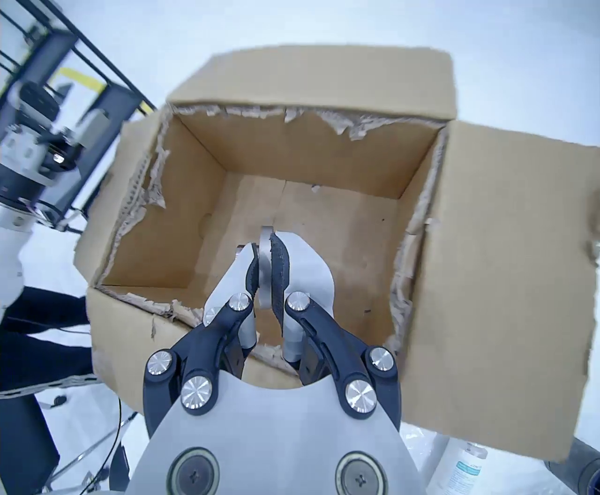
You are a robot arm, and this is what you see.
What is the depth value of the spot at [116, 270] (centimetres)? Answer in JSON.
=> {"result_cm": 25.0}
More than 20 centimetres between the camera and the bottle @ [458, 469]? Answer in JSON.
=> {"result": true}
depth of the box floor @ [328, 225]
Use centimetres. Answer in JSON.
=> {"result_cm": 34.1}
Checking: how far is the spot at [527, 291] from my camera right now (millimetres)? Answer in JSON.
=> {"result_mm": 142}
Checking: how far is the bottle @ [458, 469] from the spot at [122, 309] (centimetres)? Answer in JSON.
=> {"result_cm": 42.7}
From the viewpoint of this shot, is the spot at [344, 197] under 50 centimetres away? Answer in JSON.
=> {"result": true}
